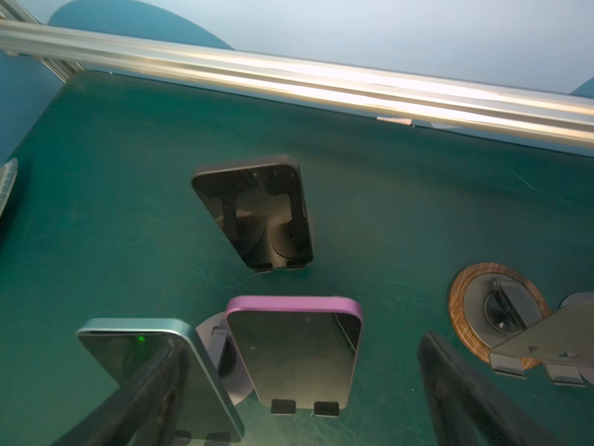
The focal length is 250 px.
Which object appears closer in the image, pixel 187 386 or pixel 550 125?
pixel 187 386

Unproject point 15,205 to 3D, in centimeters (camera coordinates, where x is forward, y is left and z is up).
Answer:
(36.4, 40.8, 2.4)

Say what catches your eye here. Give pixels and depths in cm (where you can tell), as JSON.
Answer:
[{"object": "grey stand", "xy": [209, 332], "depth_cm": 28.3}, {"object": "purple phone", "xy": [293, 355], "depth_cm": 15.5}, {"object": "black phone", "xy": [261, 216], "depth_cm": 19.3}, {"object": "wood-ringed stand", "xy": [457, 305], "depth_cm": 25.9}, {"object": "teal phone", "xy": [192, 367]}]

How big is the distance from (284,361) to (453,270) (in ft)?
0.709

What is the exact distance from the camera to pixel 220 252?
31.1 cm

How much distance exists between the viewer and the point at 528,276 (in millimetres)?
267

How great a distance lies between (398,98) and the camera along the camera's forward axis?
10.20 inches

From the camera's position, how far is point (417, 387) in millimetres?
249

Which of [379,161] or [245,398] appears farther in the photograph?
[379,161]

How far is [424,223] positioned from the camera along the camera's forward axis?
29.6cm

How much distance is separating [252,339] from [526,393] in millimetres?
268

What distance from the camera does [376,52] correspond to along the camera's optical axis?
0.273 metres

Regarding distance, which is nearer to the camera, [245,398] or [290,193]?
[290,193]

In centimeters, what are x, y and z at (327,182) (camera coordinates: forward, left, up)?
(32.5, -4.0, 5.1)

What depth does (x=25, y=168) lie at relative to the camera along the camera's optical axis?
38.4 cm

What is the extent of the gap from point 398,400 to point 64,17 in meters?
0.646

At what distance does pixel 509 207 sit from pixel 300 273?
25.5cm

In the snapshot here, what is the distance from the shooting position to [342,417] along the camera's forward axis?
249 millimetres
